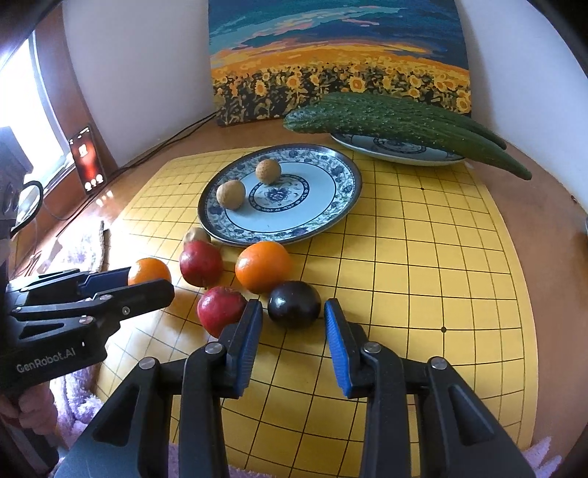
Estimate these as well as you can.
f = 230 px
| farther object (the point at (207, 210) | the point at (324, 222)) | point at (207, 210) |
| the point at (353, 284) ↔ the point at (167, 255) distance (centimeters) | 15.9 |
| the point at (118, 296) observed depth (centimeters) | 9.2 |
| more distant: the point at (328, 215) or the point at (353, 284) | point at (328, 215) |
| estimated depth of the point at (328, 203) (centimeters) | 18.4 |
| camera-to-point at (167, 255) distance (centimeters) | 18.3 |
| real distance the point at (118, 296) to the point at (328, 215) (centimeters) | 15.2 |
